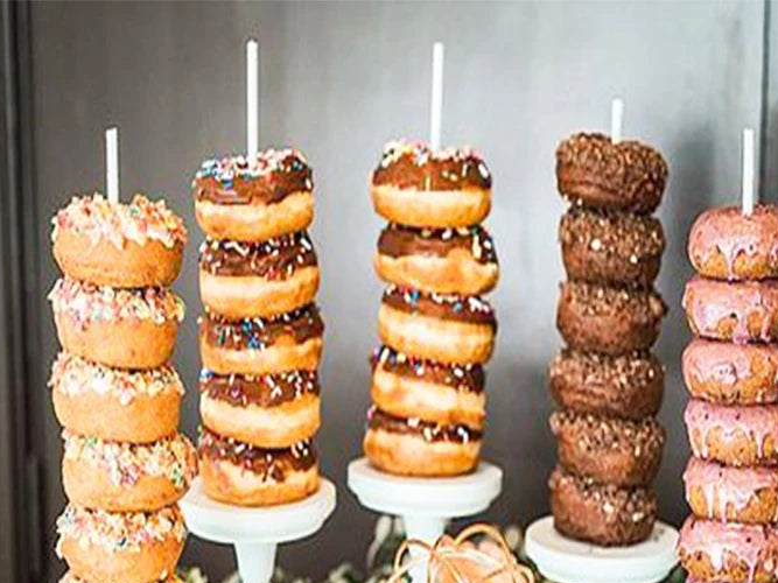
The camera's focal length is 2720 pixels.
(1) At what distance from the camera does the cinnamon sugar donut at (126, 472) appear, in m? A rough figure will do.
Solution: 1.6 m
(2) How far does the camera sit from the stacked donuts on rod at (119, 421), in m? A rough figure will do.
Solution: 1.6 m
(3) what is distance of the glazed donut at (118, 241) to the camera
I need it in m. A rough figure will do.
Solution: 1.6 m
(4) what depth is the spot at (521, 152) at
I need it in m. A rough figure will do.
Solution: 2.0 m
